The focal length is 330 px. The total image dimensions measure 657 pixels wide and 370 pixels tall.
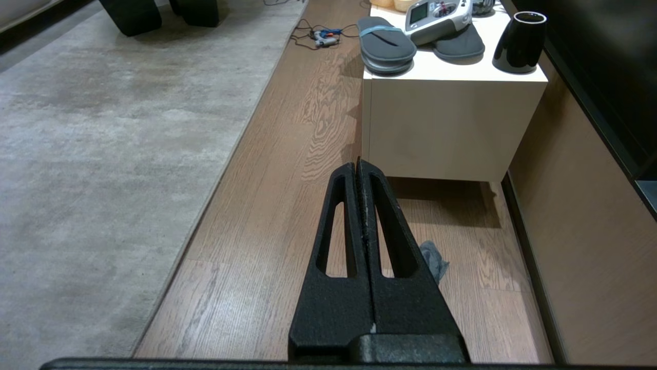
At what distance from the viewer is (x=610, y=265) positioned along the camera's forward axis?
0.539 m

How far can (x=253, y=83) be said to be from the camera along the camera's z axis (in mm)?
1517

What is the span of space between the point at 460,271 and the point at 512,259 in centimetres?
14.6

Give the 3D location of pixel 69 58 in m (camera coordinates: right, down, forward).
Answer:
(-1.395, -0.670, 1.794)

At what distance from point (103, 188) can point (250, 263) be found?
617 millimetres

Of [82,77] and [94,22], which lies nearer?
[82,77]

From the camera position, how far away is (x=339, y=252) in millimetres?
907

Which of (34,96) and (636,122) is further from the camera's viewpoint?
(34,96)

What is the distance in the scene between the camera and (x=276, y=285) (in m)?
0.830

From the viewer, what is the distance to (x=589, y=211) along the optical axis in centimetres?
60.2

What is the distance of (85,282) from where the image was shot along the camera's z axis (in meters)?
0.864

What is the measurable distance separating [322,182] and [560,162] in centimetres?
64.5

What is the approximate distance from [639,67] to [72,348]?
49.28 inches

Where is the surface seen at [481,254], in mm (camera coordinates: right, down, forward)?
(409, 190, 858)

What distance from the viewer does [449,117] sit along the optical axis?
76.7 cm

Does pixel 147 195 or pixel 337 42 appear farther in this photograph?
pixel 337 42

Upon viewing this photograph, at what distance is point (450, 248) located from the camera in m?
0.875

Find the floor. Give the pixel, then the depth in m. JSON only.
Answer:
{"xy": [287, 180], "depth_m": 1.086}
